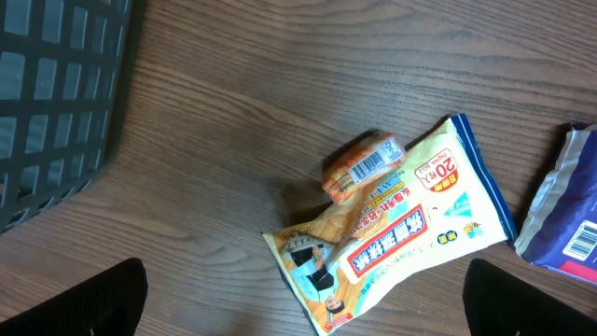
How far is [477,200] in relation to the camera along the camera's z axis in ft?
0.938

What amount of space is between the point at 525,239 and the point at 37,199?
0.411m

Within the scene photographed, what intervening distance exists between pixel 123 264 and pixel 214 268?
0.887 feet

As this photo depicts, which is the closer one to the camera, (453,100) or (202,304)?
(453,100)

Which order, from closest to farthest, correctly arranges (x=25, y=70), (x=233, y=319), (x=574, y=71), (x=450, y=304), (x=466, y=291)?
(x=466, y=291), (x=25, y=70), (x=574, y=71), (x=450, y=304), (x=233, y=319)

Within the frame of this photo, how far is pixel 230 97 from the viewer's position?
0.991 feet

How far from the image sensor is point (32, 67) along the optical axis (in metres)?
0.174

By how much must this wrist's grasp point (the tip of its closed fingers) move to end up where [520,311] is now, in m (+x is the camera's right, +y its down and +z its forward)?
(0.049, -0.003, -0.030)

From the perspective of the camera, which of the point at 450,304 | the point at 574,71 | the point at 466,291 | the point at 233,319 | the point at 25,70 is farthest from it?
the point at 233,319

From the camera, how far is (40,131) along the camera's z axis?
19.6 centimetres

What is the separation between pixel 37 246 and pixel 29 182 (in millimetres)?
213

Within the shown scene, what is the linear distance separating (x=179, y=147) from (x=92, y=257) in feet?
0.566

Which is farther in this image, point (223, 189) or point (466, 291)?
point (223, 189)

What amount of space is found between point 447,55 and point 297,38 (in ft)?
0.465

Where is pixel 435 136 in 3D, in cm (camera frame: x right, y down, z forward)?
(12.5, -3.0, 28.0)

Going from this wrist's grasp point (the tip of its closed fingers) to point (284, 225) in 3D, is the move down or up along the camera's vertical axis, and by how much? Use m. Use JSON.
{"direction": "down", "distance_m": 0.027}

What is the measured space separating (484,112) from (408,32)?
4.18 inches

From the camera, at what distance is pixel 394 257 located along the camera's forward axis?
0.981 feet

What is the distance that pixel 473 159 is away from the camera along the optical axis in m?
0.284

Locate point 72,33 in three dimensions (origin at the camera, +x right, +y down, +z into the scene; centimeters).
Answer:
(-14.9, -8.9, 19.6)

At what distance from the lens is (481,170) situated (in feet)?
0.938

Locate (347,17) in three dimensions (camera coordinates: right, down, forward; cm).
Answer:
(4.4, -14.1, 28.1)

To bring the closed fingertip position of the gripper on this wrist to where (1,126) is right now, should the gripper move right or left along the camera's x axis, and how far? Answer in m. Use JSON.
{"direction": "left", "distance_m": 0.166}

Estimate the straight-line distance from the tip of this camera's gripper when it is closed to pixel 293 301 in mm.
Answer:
272

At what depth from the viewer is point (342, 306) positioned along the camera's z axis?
0.950ft

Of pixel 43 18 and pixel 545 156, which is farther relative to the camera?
pixel 545 156

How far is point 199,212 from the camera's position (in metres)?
0.328
